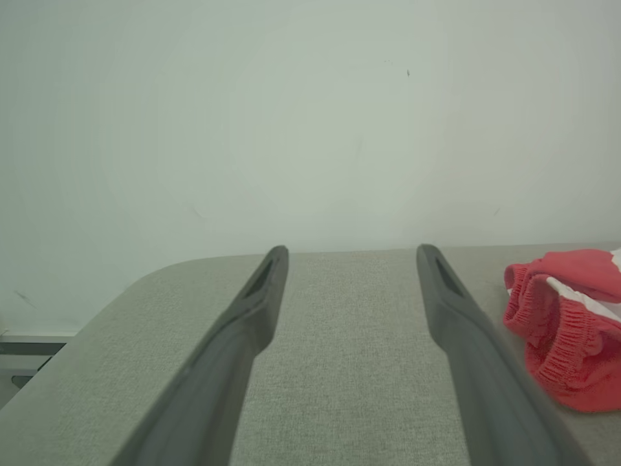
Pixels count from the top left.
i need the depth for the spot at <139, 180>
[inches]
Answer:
25.3 inches.
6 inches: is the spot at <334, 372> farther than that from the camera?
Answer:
Yes.
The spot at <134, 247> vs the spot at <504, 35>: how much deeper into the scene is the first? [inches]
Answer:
8.8 inches.
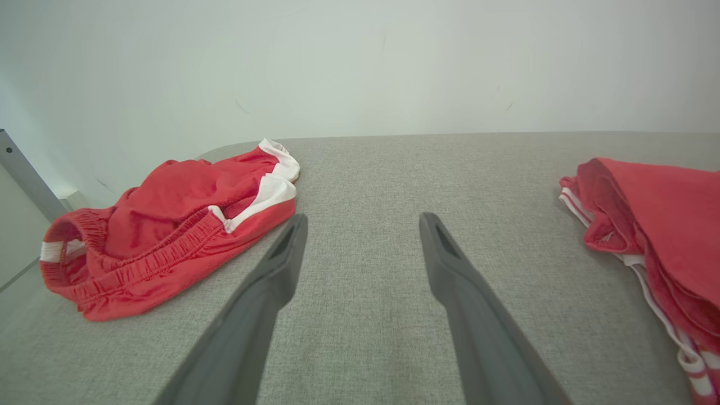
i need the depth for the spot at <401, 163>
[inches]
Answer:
13.7 inches.
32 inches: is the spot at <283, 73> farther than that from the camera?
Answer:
No.
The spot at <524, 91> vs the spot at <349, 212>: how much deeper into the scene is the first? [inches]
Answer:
11.5 inches.
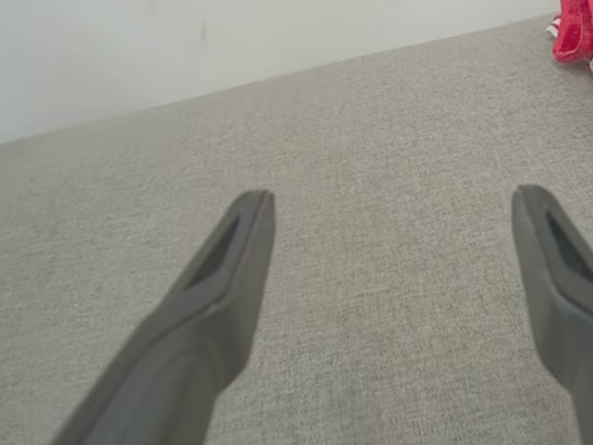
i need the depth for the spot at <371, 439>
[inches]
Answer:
6.9 inches.
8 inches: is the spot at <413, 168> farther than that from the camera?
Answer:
Yes.
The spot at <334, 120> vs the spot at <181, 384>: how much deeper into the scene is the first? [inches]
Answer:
10.0 inches.
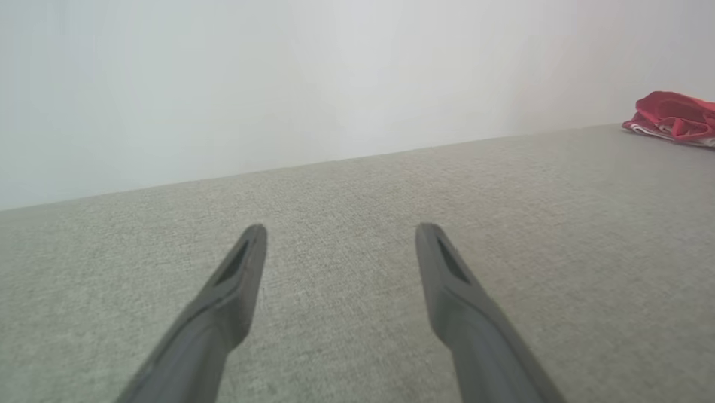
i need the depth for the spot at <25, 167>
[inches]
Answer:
14.2 inches.
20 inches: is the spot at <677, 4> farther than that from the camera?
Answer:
Yes.
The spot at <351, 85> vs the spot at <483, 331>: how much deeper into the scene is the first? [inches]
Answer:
16.9 inches.
